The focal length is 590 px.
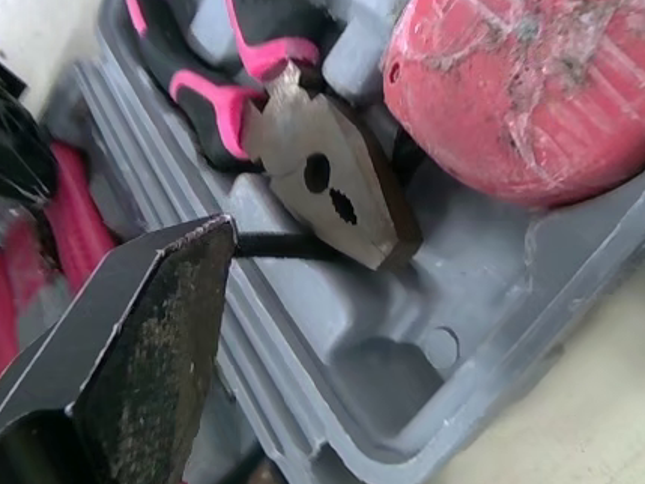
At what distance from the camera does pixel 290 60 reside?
137 millimetres

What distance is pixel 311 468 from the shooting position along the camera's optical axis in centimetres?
11.8

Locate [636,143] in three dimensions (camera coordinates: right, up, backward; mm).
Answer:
(43, 13, -76)

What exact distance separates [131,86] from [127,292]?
141mm

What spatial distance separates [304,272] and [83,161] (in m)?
0.136

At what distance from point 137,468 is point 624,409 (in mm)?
73

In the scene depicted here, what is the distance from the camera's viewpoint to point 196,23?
0.189 metres

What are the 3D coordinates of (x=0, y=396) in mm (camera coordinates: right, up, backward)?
(-31, -15, -61)

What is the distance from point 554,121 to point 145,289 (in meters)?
0.061

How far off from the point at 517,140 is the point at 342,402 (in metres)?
0.061

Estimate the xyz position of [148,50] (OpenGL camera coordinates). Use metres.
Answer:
(-0.056, 0.062, -0.190)

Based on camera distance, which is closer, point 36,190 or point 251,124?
point 251,124

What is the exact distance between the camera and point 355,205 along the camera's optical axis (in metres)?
0.117

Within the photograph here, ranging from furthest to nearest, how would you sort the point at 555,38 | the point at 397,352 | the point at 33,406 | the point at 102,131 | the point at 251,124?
the point at 102,131, the point at 251,124, the point at 397,352, the point at 555,38, the point at 33,406

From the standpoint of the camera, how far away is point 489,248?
0.365 ft

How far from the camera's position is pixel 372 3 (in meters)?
0.126

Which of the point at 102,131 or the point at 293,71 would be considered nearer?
the point at 293,71

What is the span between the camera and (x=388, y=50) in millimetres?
109

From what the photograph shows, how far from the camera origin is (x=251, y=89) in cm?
15.1

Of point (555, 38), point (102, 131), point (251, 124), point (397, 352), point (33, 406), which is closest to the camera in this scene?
point (33, 406)

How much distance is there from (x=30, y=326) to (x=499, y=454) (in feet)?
0.566

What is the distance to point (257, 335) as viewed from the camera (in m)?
0.134
